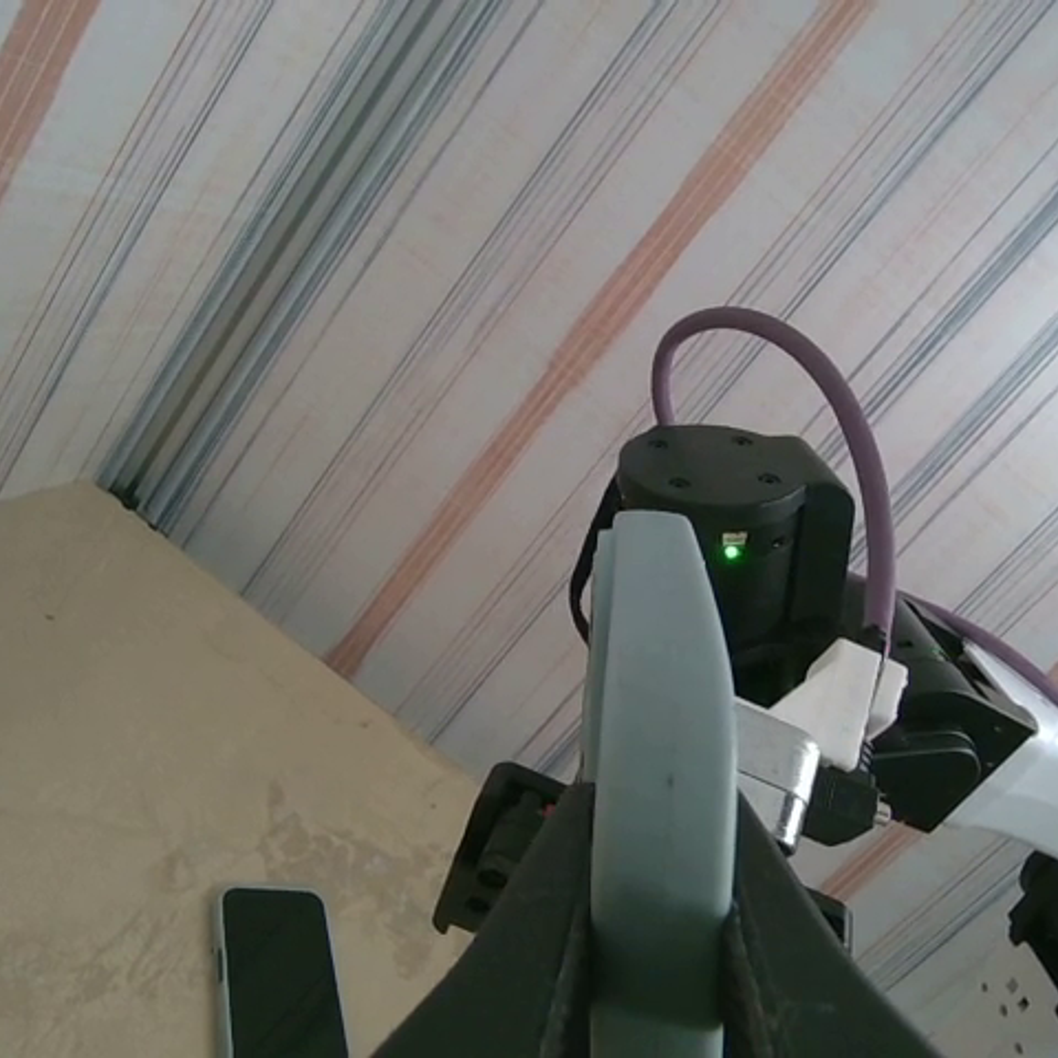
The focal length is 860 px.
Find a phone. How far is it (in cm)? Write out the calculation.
Location: (278, 992)
Opposite edges: (218, 975), (334, 969)
Apparent size = sqrt((334 - 218)^2 + (975 - 969)^2) = 116 px
Actual size: about 7.1 cm
Depth = focal length * actual size / apparent size = 860 * 7.1 / 116 = 52.6 cm
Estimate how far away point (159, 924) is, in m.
0.50
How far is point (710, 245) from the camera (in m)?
0.72
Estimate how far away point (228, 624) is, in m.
0.74
